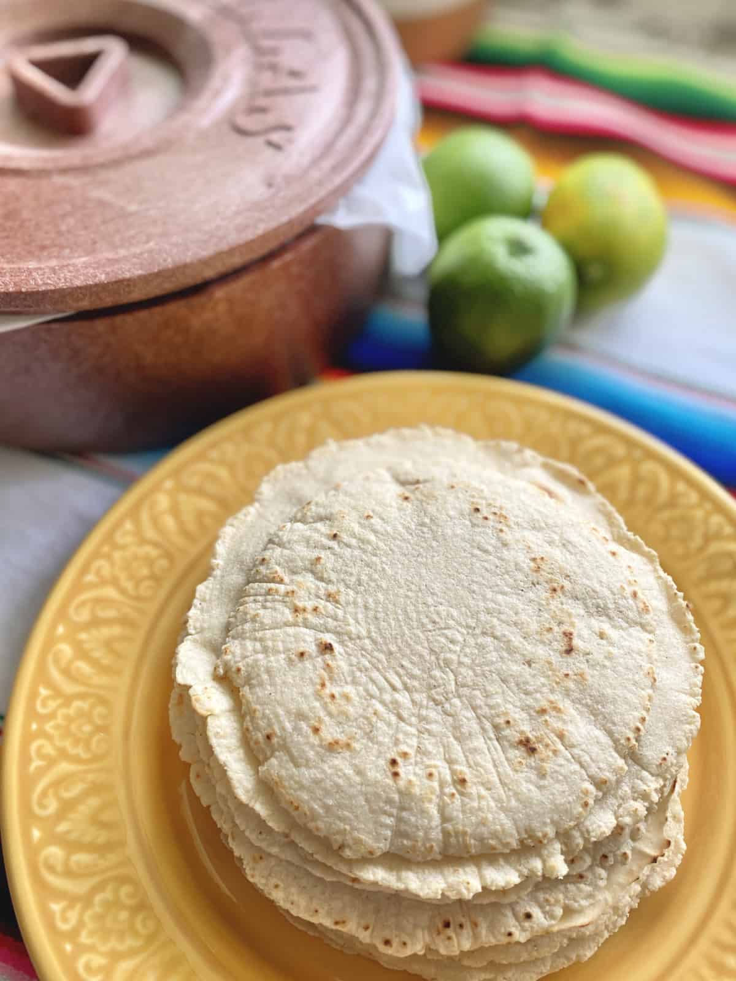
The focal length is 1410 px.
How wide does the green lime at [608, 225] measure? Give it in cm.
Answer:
5.0 cm
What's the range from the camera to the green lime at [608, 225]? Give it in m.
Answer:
0.473 m
